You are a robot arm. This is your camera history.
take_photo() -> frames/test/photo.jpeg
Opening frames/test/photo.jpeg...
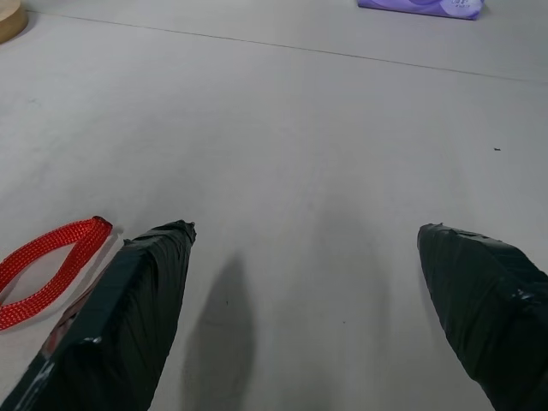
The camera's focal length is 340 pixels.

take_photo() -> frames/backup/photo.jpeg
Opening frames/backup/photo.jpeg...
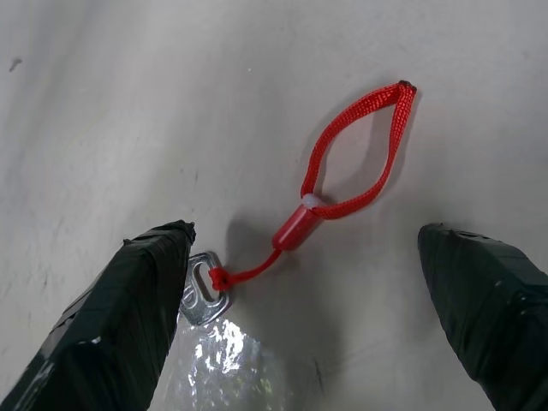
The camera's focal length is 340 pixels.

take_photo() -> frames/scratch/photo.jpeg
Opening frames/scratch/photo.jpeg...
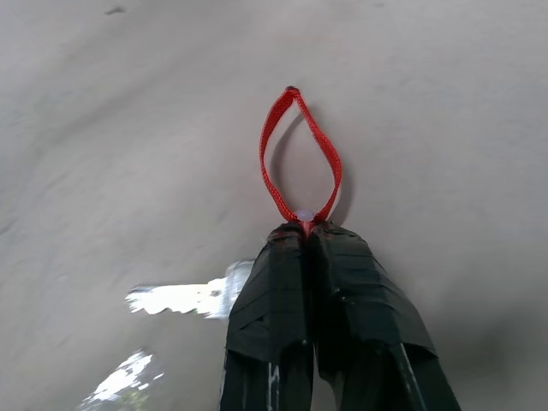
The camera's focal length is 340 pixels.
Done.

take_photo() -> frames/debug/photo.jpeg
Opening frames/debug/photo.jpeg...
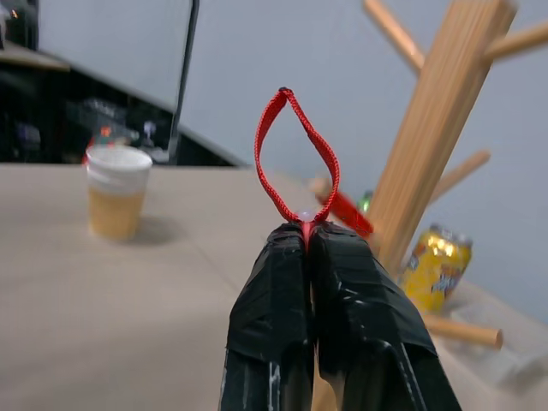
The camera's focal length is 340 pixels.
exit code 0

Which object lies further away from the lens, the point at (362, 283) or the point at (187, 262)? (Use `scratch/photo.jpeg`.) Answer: The point at (187, 262).
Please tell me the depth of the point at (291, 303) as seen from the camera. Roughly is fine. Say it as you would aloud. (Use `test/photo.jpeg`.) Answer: One hundred seventeen millimetres.
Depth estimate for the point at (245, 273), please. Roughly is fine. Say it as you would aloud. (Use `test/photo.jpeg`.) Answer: One hundred twenty-four millimetres.
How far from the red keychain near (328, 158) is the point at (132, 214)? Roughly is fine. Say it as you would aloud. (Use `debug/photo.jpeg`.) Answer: Three hundred twenty-eight millimetres.
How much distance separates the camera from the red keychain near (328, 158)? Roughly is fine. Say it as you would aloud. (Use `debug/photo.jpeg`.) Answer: One hundred twenty-six millimetres.
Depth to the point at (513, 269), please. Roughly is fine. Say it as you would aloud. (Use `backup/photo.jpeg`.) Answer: Sixty-six millimetres.
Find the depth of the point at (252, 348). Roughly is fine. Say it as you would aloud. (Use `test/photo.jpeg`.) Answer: One hundred six millimetres.
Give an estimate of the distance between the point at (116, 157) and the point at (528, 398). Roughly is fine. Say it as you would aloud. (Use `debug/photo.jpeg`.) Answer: Five hundred fourteen millimetres.
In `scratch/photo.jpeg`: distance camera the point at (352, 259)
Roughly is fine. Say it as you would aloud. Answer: Seventy-one millimetres.
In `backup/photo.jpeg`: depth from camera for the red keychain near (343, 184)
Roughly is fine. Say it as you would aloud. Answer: One hundred ten millimetres.
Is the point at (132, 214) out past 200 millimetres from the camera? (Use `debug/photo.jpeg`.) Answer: Yes.
